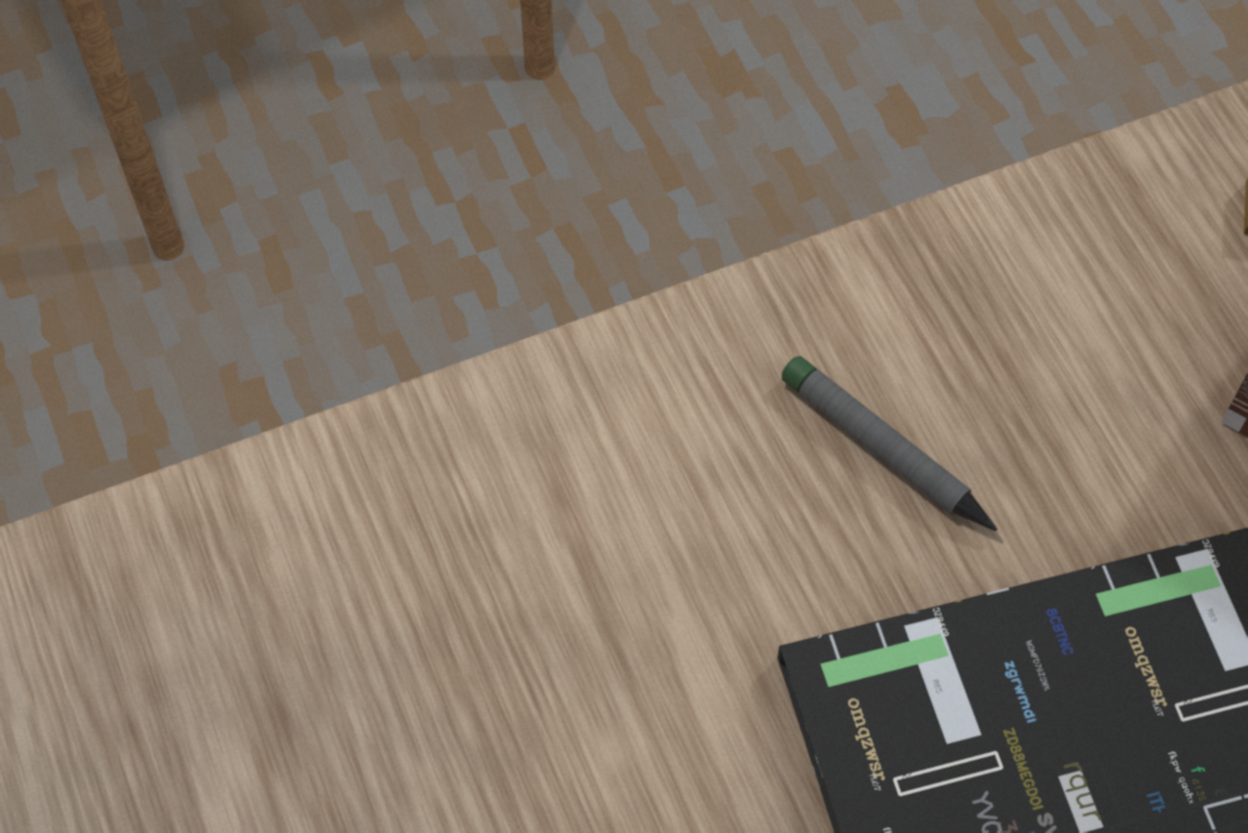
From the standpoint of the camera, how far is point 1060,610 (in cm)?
62.2

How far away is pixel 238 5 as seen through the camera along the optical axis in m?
1.93

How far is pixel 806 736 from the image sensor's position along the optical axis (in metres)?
0.61

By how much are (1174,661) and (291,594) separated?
27.1 centimetres

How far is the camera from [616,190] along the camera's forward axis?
5.988 ft

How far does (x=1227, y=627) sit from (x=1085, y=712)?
0.175ft

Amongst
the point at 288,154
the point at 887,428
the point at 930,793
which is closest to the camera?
the point at 930,793

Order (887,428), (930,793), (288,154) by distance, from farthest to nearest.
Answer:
(288,154), (887,428), (930,793)

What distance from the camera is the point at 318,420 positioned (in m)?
0.67

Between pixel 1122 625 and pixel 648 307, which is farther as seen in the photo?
pixel 648 307

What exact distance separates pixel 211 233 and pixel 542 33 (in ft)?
1.13

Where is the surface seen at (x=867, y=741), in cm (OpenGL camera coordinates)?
(7.2, -9.6, -60.1)

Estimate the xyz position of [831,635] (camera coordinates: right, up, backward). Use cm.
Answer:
(6.3, -6.6, -61.8)

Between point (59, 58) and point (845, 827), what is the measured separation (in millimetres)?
1505

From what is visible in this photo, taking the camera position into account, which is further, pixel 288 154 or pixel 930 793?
pixel 288 154

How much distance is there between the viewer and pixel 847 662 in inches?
24.15

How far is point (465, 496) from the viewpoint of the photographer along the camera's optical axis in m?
0.65

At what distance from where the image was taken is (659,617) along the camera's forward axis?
2.075ft

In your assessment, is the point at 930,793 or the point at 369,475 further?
the point at 369,475

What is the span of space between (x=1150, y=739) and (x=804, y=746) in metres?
0.10

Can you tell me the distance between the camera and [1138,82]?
1884 millimetres

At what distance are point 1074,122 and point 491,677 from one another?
1364 millimetres

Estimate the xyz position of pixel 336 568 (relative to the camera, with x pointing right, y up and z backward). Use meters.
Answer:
(-0.090, -0.048, -0.641)
